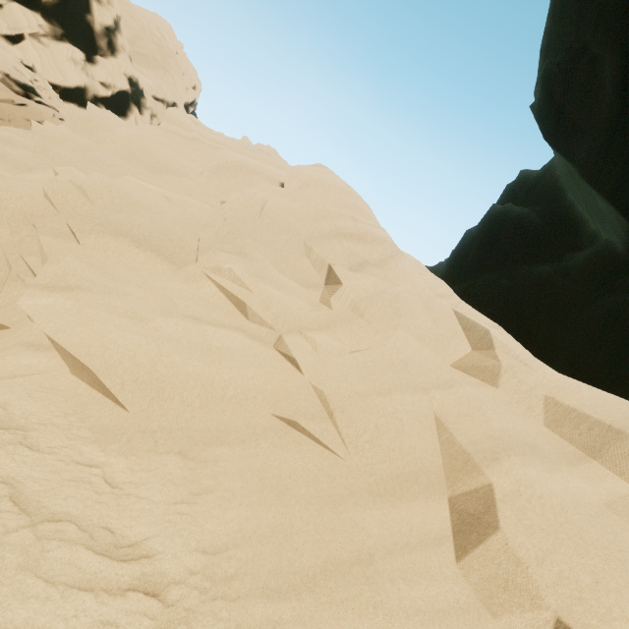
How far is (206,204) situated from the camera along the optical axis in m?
5.16

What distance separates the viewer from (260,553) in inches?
86.7

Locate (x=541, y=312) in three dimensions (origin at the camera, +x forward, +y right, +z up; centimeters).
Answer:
(1017, 733, 8)

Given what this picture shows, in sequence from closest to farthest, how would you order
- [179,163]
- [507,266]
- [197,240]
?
[197,240]
[179,163]
[507,266]

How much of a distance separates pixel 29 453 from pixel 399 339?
3.55 meters

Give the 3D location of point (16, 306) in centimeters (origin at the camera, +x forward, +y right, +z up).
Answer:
(357, -338, 9)

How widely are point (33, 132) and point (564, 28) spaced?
1310cm

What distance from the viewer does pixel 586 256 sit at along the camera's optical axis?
31.2ft

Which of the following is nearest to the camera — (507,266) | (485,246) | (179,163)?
(179,163)

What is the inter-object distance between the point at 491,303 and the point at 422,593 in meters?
11.5

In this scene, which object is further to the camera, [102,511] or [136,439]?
[136,439]

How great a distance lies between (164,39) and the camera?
1874 inches

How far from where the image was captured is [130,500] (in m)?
2.24

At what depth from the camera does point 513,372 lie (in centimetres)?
362

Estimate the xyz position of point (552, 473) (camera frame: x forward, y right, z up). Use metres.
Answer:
(2.66, 2.02, -1.34)

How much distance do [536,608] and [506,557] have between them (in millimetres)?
274

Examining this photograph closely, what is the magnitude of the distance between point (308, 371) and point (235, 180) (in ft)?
14.0

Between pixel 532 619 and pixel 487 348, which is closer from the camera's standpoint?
pixel 532 619

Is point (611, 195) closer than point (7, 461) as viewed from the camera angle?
No

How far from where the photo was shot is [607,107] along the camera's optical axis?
22.8 ft

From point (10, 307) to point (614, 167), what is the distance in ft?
35.3

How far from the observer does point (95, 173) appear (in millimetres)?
4277

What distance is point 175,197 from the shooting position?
4.91 meters
